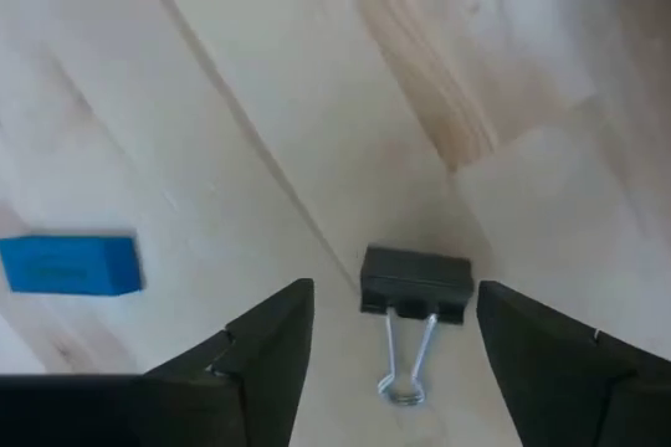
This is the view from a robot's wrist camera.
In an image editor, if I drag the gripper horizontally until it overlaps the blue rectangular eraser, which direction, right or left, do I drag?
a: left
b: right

a

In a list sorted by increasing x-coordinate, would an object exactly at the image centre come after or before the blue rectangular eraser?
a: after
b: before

a

